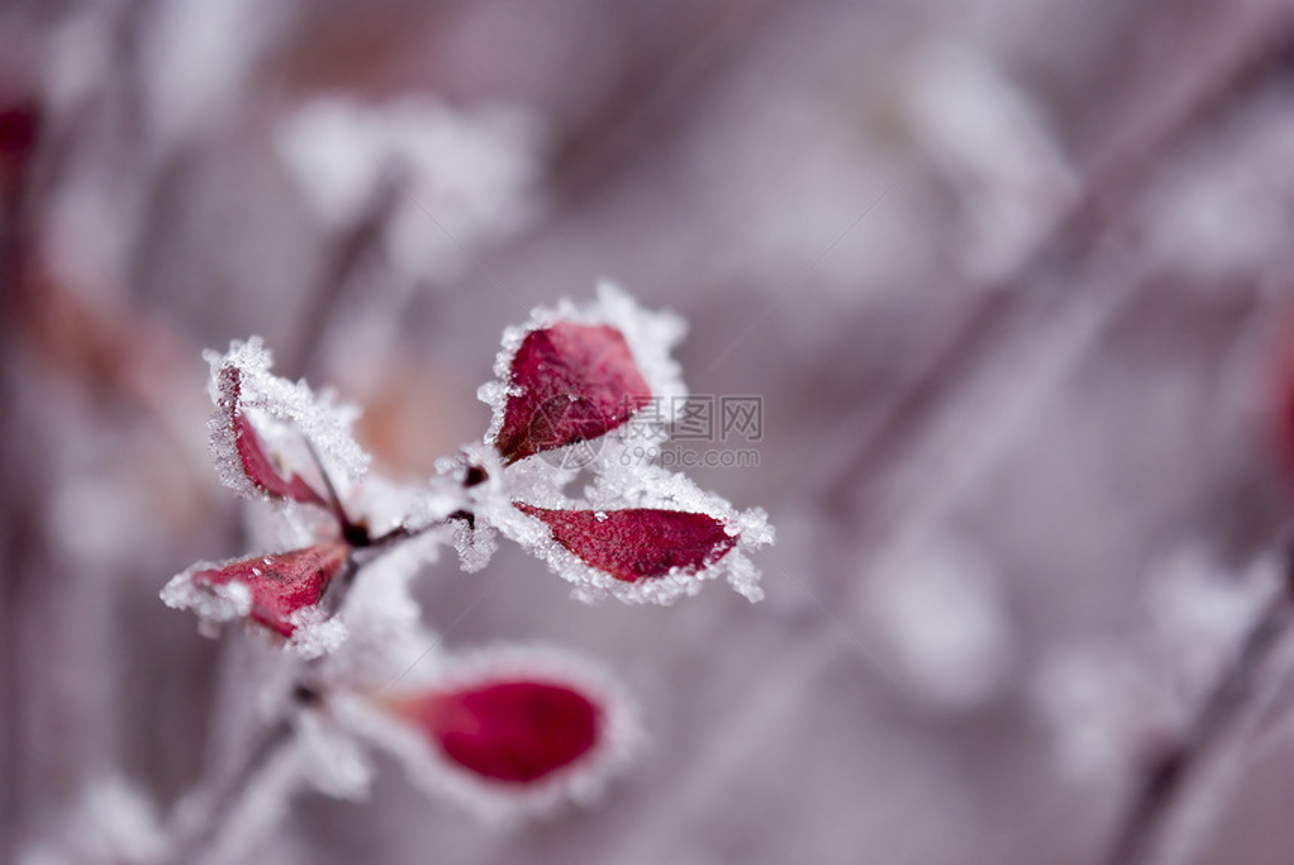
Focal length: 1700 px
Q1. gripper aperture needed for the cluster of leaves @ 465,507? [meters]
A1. 0.040 m

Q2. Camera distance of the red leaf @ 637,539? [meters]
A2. 0.116 m

